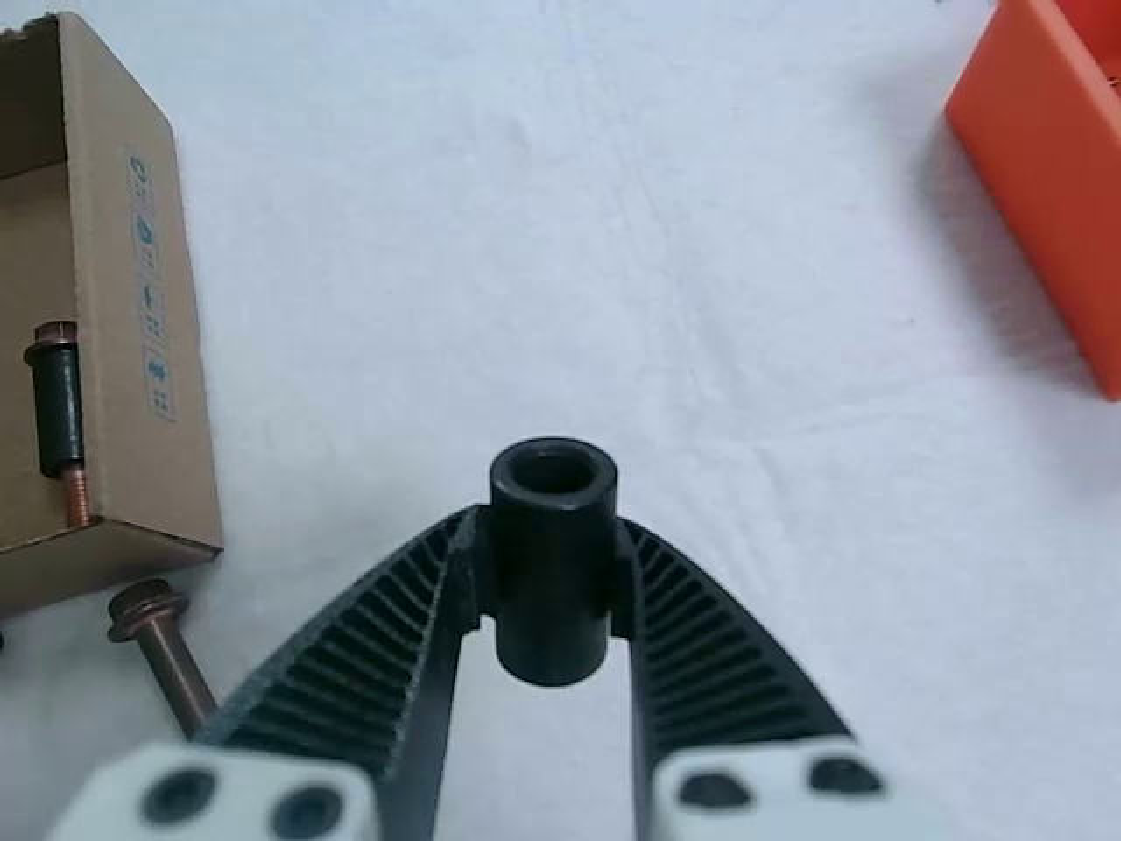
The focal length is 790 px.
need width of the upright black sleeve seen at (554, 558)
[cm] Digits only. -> 2.0
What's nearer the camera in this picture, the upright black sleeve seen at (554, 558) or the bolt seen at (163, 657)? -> upright black sleeve
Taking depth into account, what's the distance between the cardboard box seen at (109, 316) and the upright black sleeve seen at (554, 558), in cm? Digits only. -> 14.2
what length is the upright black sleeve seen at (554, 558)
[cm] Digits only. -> 4.3
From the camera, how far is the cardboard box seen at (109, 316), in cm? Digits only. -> 19.8
